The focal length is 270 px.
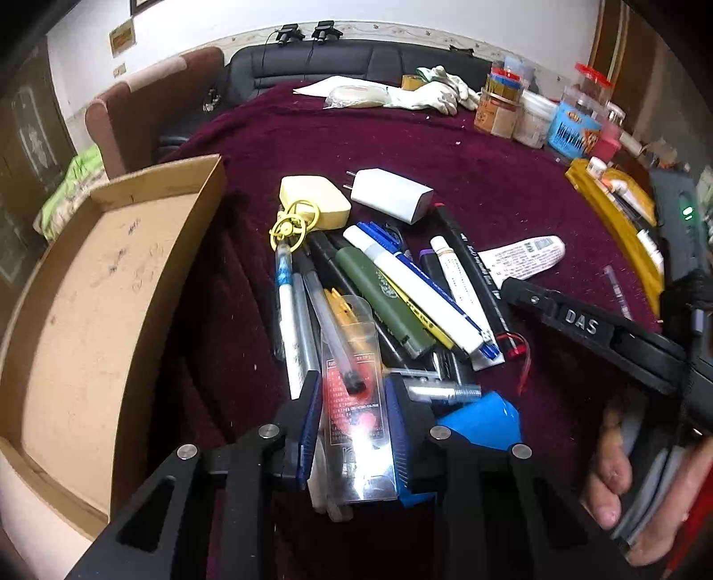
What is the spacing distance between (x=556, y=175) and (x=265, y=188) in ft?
1.49

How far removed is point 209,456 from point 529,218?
337mm

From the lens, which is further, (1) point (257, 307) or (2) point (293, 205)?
(2) point (293, 205)

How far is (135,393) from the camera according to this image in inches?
4.05

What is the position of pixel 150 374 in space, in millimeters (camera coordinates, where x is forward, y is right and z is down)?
(122, -115, 38)

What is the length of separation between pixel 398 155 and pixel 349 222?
0.491 ft

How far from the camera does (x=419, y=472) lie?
64 millimetres

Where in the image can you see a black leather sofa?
[356,62]

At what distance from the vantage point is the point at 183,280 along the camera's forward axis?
0.543 ft

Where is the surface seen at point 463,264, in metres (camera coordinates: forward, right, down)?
(0.193, 0.083, -0.032)

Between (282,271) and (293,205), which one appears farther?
(293,205)

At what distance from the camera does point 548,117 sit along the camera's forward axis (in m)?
0.32

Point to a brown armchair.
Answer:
(147, 120)

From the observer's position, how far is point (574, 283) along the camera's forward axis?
0.666ft

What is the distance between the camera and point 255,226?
21.3 centimetres

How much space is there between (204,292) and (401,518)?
18.7cm

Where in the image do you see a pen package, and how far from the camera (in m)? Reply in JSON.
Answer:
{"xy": [354, 415], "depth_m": 0.107}

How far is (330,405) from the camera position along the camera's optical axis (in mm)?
111

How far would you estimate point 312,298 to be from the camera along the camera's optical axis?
0.512 ft

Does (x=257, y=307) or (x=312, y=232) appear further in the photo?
(x=312, y=232)
